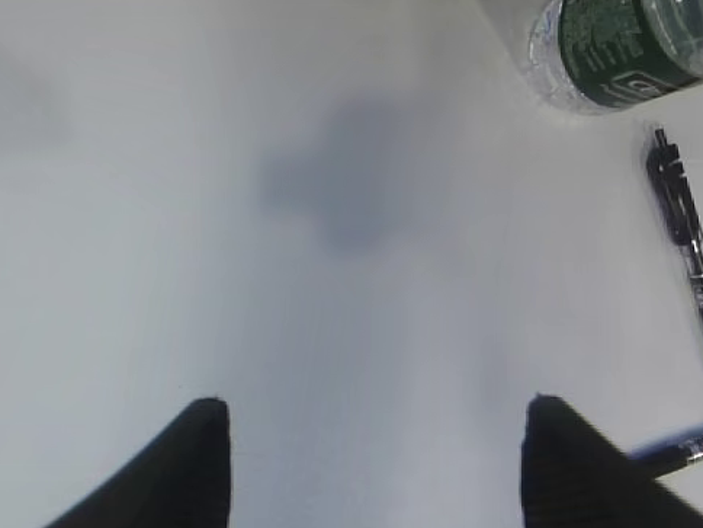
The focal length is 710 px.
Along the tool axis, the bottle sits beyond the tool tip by 16.0 cm.
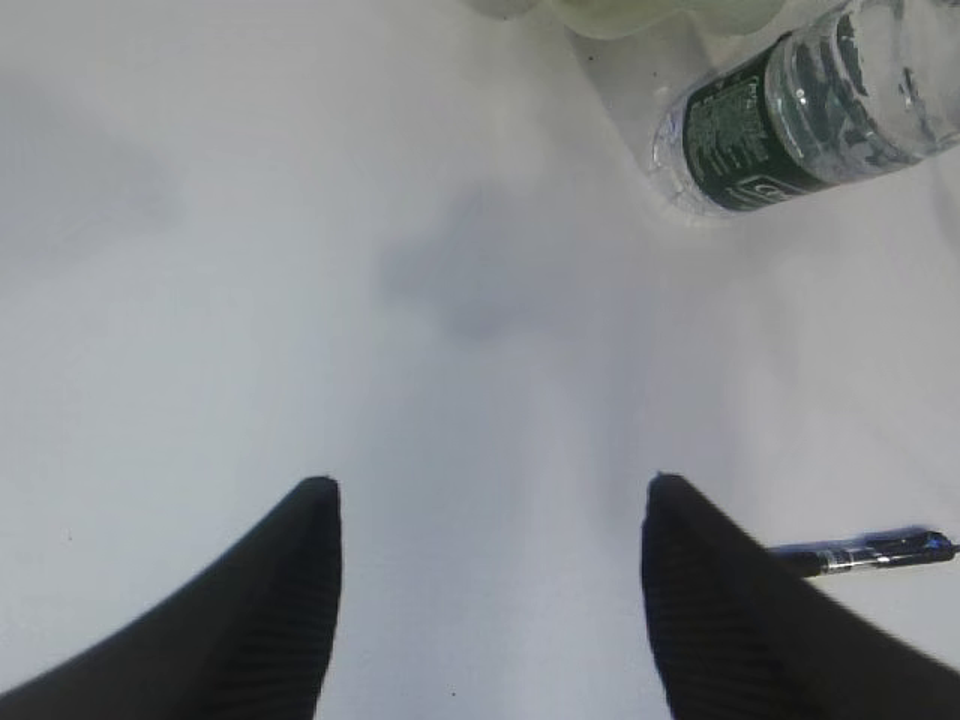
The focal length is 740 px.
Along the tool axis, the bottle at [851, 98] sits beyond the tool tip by 15.2 cm.
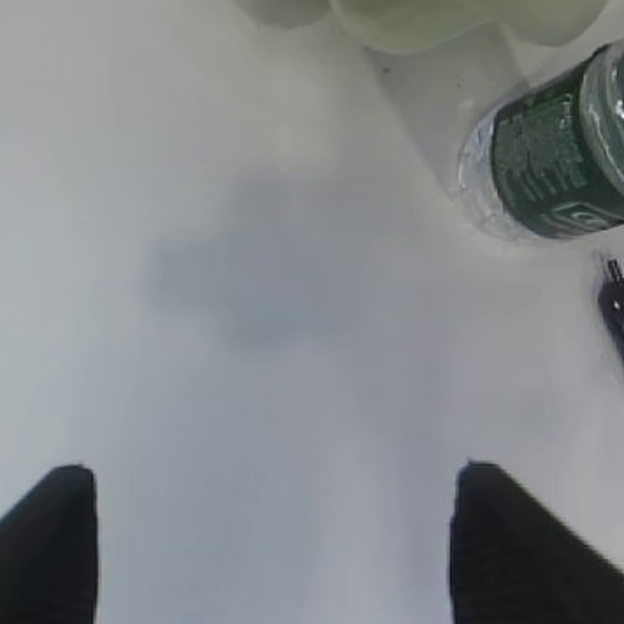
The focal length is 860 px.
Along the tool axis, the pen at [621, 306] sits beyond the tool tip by 23.9 cm.
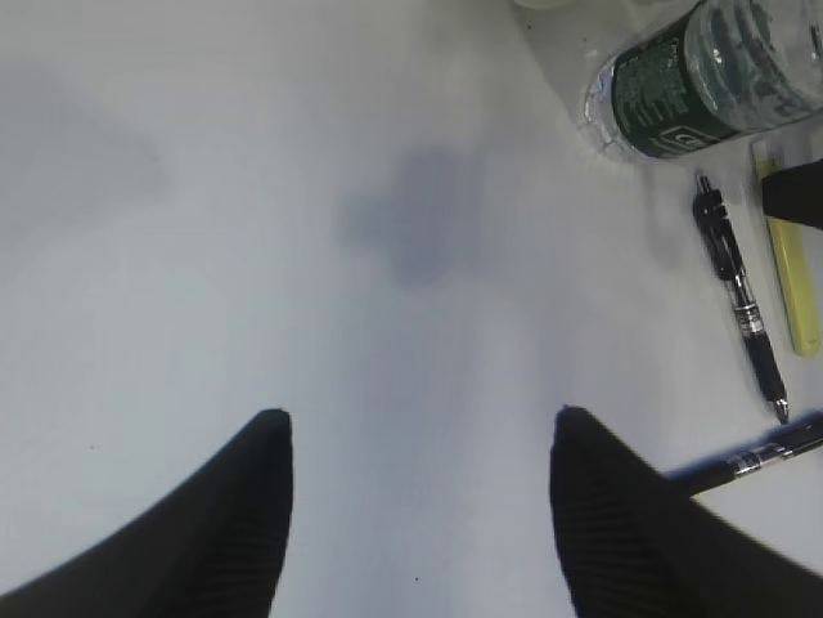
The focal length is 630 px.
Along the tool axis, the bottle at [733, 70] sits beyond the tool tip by 14.9 cm.
